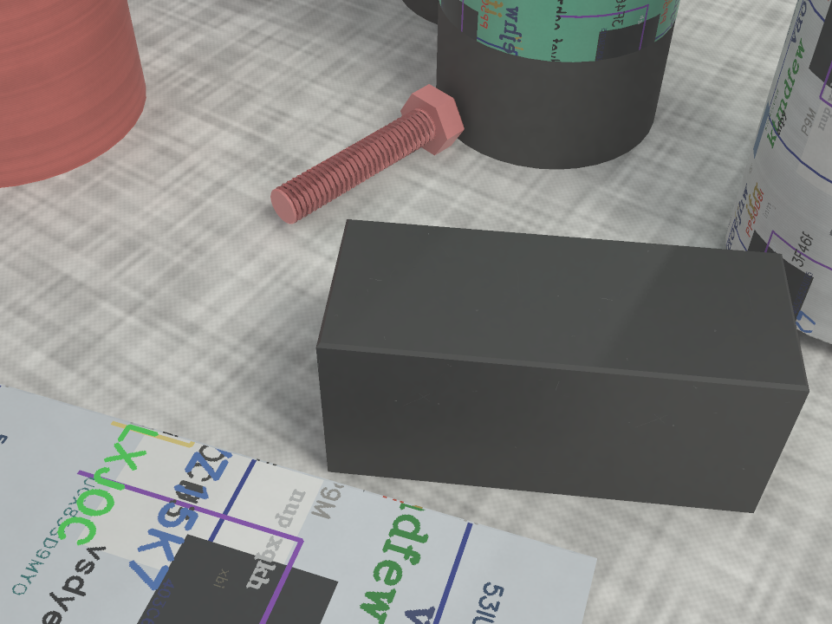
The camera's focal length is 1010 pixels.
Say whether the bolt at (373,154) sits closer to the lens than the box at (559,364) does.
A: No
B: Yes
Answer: A
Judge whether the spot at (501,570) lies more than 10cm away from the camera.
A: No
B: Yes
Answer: B
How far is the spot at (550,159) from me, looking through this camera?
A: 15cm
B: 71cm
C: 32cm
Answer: C
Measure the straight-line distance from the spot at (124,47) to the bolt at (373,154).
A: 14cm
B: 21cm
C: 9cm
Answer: C
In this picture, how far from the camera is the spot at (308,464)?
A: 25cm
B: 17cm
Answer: A
